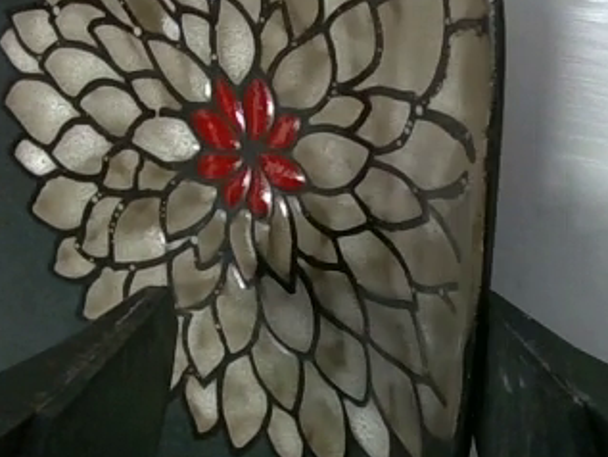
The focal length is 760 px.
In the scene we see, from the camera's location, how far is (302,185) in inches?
5.89

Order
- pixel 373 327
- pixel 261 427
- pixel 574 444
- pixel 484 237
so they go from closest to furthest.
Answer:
pixel 574 444
pixel 484 237
pixel 373 327
pixel 261 427

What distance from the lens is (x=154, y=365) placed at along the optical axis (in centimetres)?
13.7

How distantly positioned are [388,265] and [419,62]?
3.9cm

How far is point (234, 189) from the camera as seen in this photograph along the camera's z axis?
159 millimetres

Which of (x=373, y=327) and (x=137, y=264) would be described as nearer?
(x=373, y=327)

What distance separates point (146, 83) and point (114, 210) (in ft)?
0.11

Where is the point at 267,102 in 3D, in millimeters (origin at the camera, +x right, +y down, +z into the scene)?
(-7, -25, 148)

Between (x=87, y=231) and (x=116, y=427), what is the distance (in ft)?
0.27

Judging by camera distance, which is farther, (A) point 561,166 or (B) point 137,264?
(B) point 137,264

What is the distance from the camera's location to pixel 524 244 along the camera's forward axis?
0.460 feet

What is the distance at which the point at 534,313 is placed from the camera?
0.14m

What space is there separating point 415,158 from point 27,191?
0.357 feet

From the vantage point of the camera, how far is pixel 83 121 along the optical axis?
176mm

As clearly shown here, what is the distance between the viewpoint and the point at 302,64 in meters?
0.14

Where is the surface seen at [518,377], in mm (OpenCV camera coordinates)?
(31, 22, 110)

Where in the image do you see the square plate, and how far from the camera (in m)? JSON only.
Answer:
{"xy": [225, 164], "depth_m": 0.159}

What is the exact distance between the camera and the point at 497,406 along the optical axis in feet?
0.40
